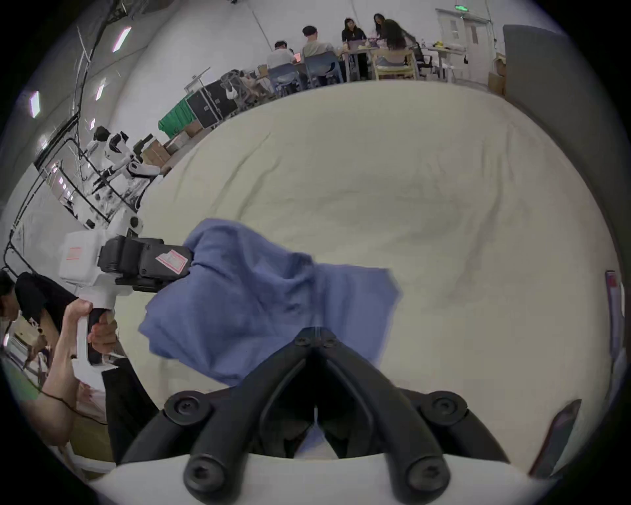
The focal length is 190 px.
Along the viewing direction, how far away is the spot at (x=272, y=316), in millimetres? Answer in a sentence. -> Seen from the camera, the spot at (x=272, y=316) lies at a depth of 186mm.
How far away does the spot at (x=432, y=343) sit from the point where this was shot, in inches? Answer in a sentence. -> In camera coordinates, the spot at (x=432, y=343) has a depth of 5.6in.
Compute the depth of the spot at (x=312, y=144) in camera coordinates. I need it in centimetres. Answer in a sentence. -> The spot at (x=312, y=144) sits 39.5cm from the camera.
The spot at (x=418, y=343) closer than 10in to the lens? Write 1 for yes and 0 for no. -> 1
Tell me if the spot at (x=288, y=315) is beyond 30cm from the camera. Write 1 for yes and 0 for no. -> 0
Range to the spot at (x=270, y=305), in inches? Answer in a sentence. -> The range from the camera to the spot at (x=270, y=305) is 7.4in.
